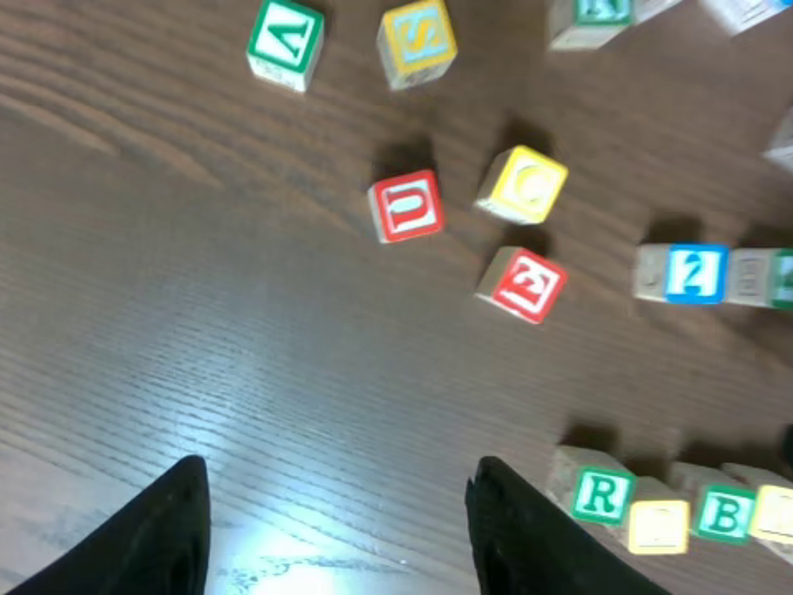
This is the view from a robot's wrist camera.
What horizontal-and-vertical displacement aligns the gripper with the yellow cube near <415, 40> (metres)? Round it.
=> 0.04 m to the right, 0.07 m up
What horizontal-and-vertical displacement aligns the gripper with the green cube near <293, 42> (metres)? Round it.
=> 0.02 m to the left, 0.07 m up
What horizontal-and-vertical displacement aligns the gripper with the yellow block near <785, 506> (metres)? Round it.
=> 0.24 m to the right, 0.15 m down
